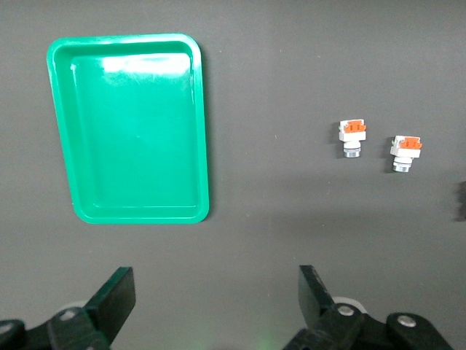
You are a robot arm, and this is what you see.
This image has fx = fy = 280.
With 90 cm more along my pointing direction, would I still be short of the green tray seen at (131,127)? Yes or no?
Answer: no
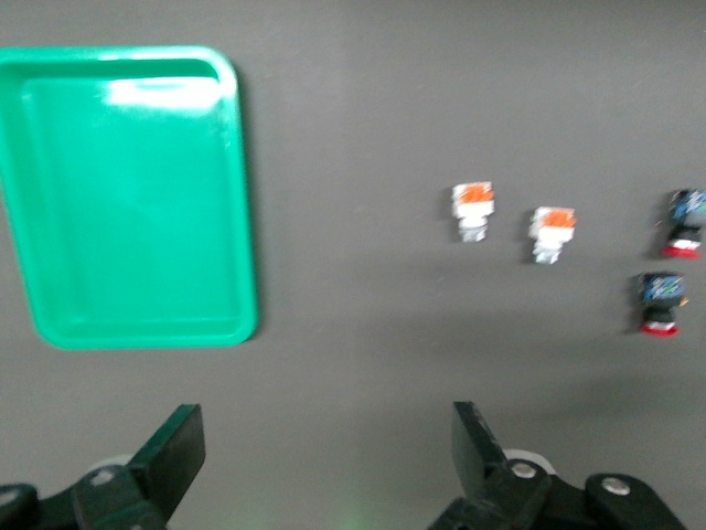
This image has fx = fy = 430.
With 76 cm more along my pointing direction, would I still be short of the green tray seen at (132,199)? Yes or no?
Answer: no
